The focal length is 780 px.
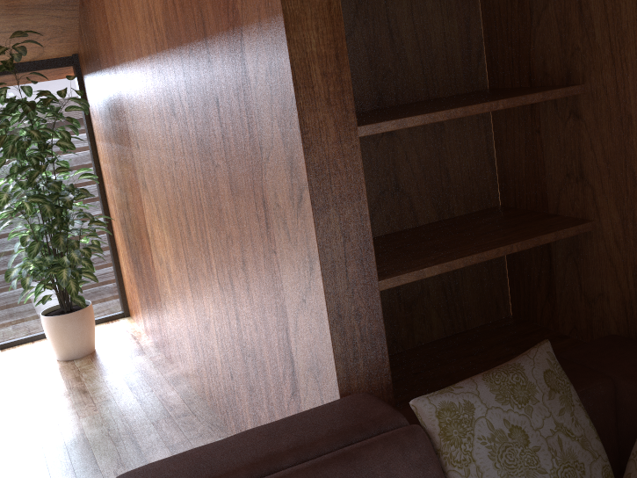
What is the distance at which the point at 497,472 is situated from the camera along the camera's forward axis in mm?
1598

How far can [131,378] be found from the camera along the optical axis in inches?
145

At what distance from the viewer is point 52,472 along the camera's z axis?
113 inches

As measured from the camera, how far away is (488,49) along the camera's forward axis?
241cm

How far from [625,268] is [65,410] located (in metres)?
2.43

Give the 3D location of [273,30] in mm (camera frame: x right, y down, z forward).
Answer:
(-102, -476, 1762)

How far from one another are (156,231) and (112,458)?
99 centimetres

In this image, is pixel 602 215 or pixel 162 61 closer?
pixel 602 215

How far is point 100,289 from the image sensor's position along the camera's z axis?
15.2ft

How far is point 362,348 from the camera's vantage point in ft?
6.25

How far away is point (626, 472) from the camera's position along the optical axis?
5.57 feet

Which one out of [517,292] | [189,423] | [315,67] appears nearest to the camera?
[315,67]

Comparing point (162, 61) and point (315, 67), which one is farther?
point (162, 61)

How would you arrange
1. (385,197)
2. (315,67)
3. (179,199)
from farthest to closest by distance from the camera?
(179,199) → (385,197) → (315,67)

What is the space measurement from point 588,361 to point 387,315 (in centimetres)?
63

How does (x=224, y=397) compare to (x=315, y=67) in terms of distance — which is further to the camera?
(x=224, y=397)

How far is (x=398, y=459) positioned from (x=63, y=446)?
193cm

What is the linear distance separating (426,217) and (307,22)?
0.89 metres

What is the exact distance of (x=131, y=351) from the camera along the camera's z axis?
13.3 feet

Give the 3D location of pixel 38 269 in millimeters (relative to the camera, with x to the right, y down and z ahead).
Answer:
(-1456, 157, 4044)

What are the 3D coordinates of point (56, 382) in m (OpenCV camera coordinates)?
(-1.26, 0.69, 3.78)

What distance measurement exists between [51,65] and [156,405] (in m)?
2.09

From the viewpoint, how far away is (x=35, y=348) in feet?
14.3
